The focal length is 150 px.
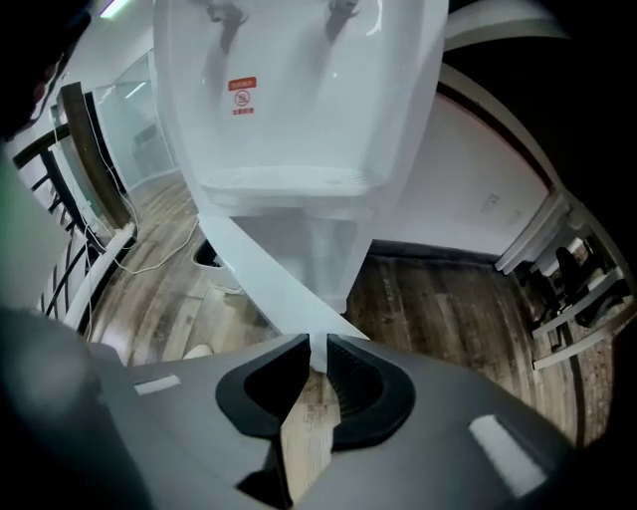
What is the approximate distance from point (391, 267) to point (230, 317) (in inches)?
27.94

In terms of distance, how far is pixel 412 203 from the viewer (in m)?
0.506

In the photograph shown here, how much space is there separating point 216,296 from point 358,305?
1.854 feet

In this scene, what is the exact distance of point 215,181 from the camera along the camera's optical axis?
0.509 feet

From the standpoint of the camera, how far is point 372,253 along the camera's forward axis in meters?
0.706

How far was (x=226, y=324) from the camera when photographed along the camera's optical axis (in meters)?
0.463

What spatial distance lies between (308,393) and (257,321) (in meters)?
0.289

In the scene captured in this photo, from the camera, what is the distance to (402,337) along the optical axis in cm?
46.2

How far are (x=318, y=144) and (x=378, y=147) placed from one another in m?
0.070

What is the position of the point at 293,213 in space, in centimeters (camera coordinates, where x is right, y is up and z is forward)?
(-3.0, 4.9, 16.5)

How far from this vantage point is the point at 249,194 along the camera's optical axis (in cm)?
14.8

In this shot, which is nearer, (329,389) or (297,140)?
(297,140)

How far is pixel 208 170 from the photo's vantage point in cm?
16.1

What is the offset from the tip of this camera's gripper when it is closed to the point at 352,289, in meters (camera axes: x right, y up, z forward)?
(0.138, -0.078, 0.478)

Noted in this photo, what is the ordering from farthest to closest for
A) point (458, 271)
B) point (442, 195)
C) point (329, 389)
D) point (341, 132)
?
point (458, 271)
point (442, 195)
point (329, 389)
point (341, 132)

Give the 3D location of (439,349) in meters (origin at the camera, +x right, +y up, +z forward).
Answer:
(0.447, -0.346, 0.421)

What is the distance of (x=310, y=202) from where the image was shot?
0.154m

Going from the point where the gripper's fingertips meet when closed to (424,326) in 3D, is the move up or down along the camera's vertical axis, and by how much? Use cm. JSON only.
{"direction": "down", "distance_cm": 21.6}

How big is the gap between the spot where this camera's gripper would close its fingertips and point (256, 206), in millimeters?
137

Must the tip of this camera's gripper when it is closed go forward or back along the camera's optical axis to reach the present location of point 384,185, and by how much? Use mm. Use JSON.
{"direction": "forward", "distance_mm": 55}

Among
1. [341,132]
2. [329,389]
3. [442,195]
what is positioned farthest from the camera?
[442,195]

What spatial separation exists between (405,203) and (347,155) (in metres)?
0.463

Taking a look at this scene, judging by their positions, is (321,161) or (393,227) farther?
(393,227)

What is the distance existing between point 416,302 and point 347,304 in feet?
0.977

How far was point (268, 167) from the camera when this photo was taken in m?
0.171

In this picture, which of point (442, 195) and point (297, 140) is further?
point (442, 195)

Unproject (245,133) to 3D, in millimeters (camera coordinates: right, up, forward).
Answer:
(-92, 151, 143)
